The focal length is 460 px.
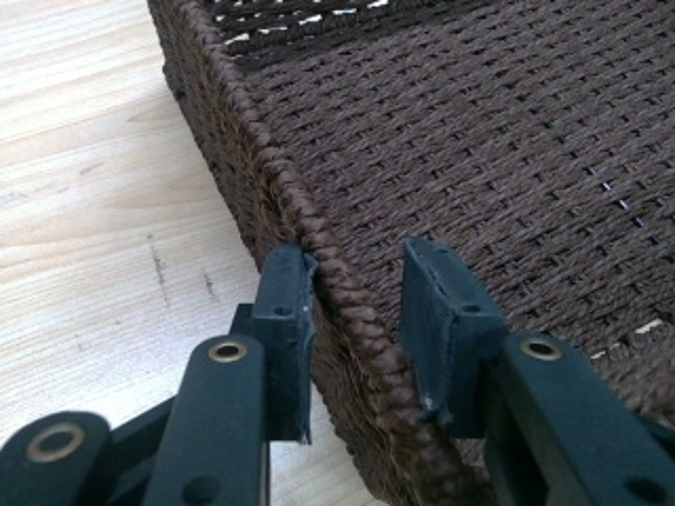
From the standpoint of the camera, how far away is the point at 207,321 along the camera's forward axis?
21.0cm

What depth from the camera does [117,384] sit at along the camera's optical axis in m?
0.194

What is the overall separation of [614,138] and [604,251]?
7.7 cm

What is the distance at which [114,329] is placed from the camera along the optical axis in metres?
0.205

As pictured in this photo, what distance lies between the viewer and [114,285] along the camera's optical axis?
8.43 inches

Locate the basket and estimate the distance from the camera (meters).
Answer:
[538,159], 0.248 meters

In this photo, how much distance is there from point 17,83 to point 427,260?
0.295 metres

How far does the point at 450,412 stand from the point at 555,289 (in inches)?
6.03

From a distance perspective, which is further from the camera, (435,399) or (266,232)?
(266,232)

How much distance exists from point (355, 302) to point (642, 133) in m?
0.247

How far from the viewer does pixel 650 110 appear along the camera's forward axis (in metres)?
0.272

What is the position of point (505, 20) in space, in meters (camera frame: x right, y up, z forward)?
(0.109, 0.152, 0.304)

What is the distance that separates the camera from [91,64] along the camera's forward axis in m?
0.278

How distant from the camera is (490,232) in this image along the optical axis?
223 millimetres

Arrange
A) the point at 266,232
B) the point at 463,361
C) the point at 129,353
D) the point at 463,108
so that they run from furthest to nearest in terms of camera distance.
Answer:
the point at 463,108 > the point at 129,353 > the point at 266,232 > the point at 463,361

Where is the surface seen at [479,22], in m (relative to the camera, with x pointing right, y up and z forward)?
(0.092, 0.150, 0.302)

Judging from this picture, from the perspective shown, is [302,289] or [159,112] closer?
[302,289]

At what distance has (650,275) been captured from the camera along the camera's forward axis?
0.720 ft
